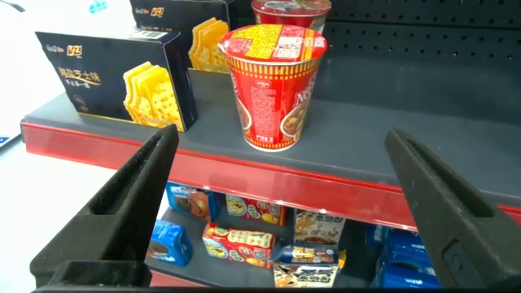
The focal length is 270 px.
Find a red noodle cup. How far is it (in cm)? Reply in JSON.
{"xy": [275, 85], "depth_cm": 22.2}
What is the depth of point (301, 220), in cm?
57.3
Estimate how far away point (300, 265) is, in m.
0.45
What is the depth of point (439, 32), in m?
0.39
